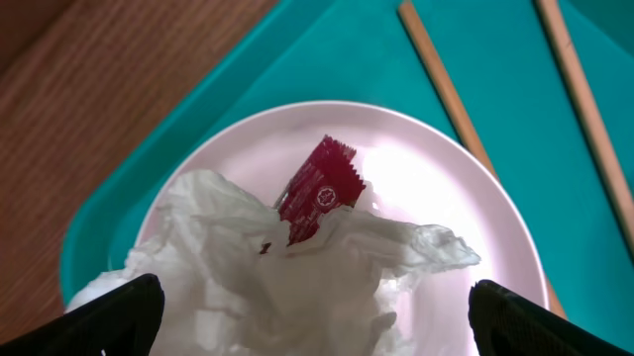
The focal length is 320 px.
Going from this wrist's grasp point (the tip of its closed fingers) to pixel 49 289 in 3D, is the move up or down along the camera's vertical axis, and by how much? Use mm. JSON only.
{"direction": "down", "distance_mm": 30}

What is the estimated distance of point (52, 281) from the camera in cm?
18.3

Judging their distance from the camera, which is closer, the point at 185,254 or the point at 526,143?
the point at 185,254

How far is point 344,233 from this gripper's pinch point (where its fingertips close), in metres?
0.033

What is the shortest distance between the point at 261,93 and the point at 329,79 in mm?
38

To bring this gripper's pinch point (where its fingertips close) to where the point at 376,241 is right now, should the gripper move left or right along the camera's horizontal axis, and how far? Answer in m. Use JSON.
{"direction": "right", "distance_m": 0.023}

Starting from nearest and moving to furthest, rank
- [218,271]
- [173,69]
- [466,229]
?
[218,271], [466,229], [173,69]

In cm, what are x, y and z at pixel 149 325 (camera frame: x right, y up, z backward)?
(-4.7, -4.1, -8.8)

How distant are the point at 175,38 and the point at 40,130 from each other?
99mm

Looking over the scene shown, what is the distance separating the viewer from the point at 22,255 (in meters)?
0.186

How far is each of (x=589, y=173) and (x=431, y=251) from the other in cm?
10.8

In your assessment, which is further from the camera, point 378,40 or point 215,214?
point 378,40

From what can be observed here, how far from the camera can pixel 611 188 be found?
5.92 inches

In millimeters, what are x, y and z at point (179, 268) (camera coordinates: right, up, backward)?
(-55, -35, -127)

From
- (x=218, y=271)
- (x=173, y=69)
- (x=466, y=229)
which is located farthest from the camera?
(x=173, y=69)

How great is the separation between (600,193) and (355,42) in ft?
0.472

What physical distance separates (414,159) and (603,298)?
0.114m

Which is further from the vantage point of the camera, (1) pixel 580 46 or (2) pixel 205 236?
(1) pixel 580 46

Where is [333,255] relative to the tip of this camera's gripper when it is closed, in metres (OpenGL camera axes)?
(0.007, 0.005, -0.027)

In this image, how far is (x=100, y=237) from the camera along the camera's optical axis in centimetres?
17.0

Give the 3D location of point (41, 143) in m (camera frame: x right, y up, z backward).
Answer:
(-0.165, 0.021, -0.190)

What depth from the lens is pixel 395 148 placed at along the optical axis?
15.5 centimetres

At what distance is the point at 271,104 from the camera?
0.173 metres

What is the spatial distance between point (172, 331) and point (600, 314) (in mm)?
194

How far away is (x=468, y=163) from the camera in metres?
0.142

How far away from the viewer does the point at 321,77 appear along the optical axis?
0.171 meters

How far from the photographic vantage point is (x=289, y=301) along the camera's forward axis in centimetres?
12.0
